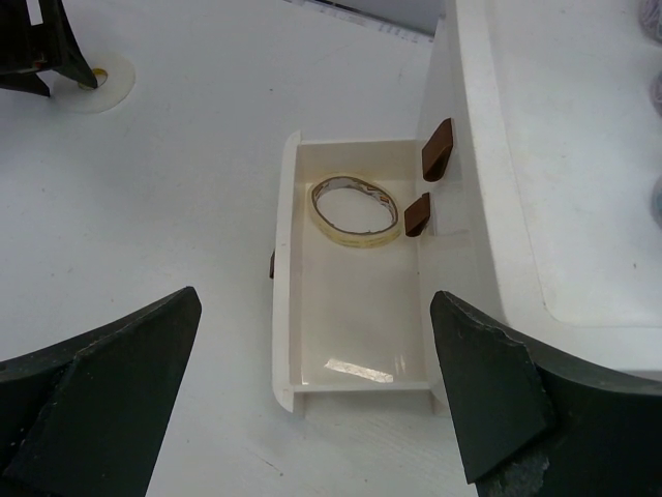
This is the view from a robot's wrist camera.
the small brown handle seen at 438,149 tip-to-tip length - 4 centimetres
farther from camera (the tan tape roll seen at 350,238 vs the small brown handle seen at 438,149) - the tan tape roll
direct distance the tan tape roll seen at 350,238–the small brown handle seen at 438,149 - 21 centimetres
